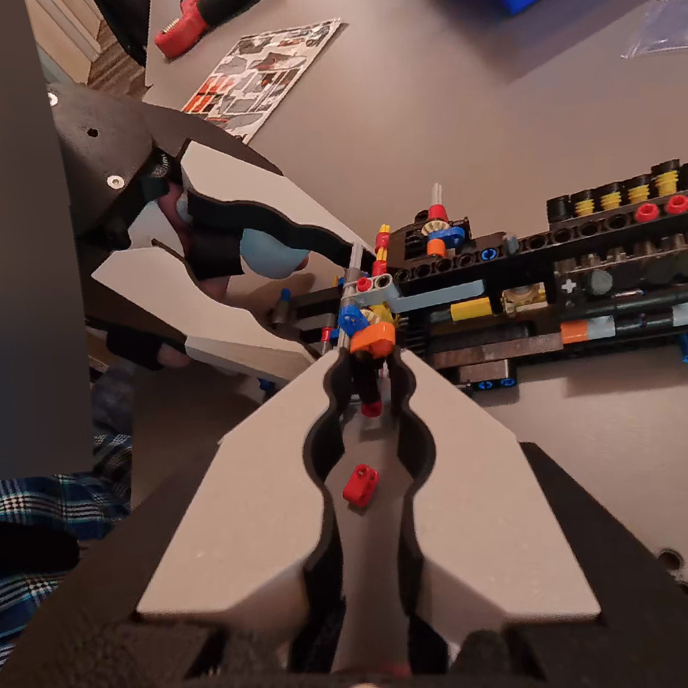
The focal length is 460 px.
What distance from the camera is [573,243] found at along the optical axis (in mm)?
144

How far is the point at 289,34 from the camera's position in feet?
1.47

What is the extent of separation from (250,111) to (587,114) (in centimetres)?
27.6

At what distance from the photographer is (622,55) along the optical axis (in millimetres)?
233

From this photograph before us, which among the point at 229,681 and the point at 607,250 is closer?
the point at 229,681

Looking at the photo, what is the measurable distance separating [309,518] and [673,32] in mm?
280

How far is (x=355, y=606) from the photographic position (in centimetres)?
15.0

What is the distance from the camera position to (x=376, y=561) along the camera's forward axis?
15.5 cm

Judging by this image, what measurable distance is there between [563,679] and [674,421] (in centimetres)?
11.6

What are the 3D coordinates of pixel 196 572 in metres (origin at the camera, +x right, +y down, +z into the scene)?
(-0.022, 0.034, 0.066)

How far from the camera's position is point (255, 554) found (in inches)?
2.70

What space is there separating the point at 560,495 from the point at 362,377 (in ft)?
0.27

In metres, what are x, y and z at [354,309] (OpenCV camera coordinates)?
(0.004, -0.010, 0.151)

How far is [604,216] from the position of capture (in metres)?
0.14

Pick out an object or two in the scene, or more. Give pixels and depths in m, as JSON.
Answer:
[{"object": "long black multicoloured brick chassis", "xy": [592, 277], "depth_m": 0.138}, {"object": "small orange-capped black subassembly", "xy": [371, 348], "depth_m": 0.143}, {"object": "grey tabletop", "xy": [634, 472], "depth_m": 0.133}, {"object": "printed sticker sheet", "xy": [262, 75], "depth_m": 0.433}, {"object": "loose red connector", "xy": [360, 484], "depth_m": 0.167}]

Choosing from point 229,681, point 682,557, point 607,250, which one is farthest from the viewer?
point 607,250

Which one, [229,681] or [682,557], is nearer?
[229,681]

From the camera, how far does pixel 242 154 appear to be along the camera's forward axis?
21.3 cm
